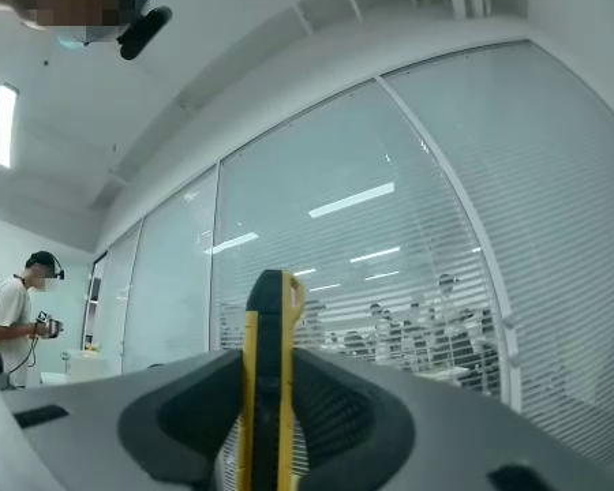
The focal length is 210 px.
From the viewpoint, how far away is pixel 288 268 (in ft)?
2.58

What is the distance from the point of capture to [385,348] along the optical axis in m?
0.57

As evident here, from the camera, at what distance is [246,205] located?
1.00m

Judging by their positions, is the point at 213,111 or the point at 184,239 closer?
the point at 184,239

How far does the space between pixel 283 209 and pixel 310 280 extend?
34.3 centimetres

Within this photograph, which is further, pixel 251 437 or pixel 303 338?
pixel 303 338

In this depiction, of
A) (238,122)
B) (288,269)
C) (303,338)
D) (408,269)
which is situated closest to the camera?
(408,269)

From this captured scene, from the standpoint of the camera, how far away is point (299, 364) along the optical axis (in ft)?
0.32

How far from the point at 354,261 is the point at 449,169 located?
0.46 m

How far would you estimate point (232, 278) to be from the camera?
87.9 cm

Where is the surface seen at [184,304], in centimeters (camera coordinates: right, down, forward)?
(-64.2, 32.2, 95.1)

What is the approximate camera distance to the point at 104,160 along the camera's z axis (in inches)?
69.16

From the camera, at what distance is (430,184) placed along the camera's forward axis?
66.0cm

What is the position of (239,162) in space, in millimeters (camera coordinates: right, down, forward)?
(-395, -504, 1150)

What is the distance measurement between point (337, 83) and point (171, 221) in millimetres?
1424

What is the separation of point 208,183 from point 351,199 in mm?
960

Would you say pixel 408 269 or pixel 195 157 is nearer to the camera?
pixel 408 269

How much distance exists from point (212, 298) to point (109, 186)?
3094 mm

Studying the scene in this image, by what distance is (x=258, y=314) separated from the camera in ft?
0.36

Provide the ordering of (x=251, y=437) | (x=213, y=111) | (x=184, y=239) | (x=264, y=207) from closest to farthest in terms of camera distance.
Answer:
(x=251, y=437)
(x=264, y=207)
(x=184, y=239)
(x=213, y=111)

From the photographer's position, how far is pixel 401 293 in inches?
23.62

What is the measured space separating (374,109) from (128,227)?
7.842 feet

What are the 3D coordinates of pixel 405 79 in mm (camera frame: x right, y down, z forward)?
(515, -800, 834)
